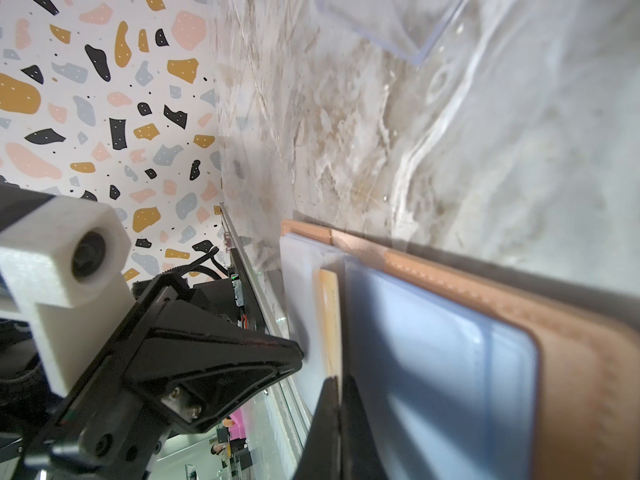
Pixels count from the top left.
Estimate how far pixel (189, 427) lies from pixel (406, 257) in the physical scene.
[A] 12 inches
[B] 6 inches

[B] 6 inches

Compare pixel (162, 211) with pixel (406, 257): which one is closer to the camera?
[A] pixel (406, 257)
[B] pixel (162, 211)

[A] pixel (406, 257)

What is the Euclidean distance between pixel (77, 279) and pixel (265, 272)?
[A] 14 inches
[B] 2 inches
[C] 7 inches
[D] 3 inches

[C] 7 inches

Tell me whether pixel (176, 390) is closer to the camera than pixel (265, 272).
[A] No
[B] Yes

[B] Yes

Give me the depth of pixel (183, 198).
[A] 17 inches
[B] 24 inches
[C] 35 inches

[B] 24 inches

